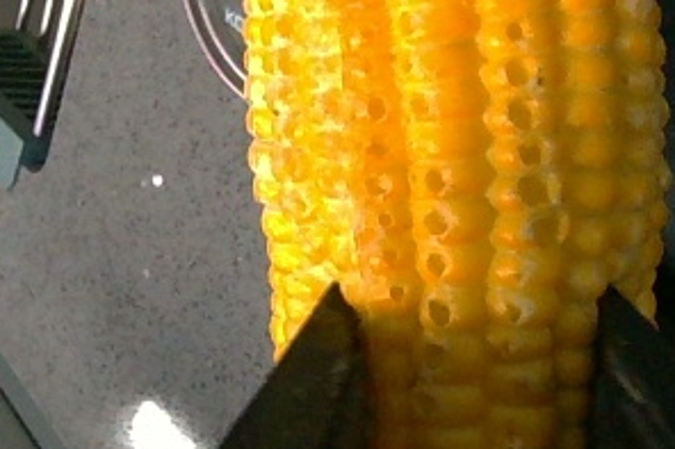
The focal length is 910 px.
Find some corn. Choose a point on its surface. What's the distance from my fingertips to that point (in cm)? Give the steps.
Where the fingertips would meet: at (442, 297), depth ≈ 10.0 cm
Corn: at (457, 110), depth ≈ 8.9 cm
Forward = object depth - fingertip depth = 8.9 - 10.0 = -1.1 cm
Right of the fingertips ≈ 0.1 cm
Down from the fingertips ≈ -2.1 cm
Total distance = sqrt(forward^2 + right^2 + down^2) = sqrt((-1.1)^2 + 0.1^2 + (-2.1)^2) = 2.4 cm
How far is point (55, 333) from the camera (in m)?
0.478
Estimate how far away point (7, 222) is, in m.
0.521
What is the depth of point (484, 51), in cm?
8.9
